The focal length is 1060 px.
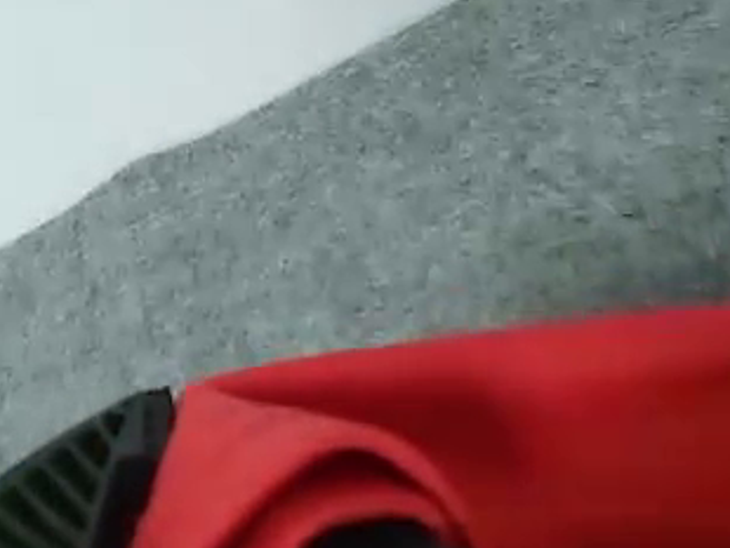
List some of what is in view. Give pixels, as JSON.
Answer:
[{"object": "red shirt", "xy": [618, 495]}]

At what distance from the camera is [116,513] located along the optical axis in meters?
0.112

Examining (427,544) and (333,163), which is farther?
(333,163)

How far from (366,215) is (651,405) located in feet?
0.429

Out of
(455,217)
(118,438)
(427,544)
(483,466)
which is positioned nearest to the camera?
(427,544)

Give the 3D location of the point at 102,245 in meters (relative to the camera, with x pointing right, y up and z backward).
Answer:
(-0.095, 0.010, -0.379)

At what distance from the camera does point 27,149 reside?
0.365 meters

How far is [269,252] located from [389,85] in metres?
0.071

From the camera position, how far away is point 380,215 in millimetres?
339

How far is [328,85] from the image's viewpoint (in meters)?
0.374

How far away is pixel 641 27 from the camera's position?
13.20 inches

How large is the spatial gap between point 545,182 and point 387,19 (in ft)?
0.290

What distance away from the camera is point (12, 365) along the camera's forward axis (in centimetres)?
36.7

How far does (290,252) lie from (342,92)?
6.4 centimetres

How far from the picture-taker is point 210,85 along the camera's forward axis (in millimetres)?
368

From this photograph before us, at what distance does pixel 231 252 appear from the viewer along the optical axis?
0.354 metres

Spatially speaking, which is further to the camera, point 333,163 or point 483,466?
point 333,163

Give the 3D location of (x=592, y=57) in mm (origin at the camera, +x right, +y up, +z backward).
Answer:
(70, 67, -337)
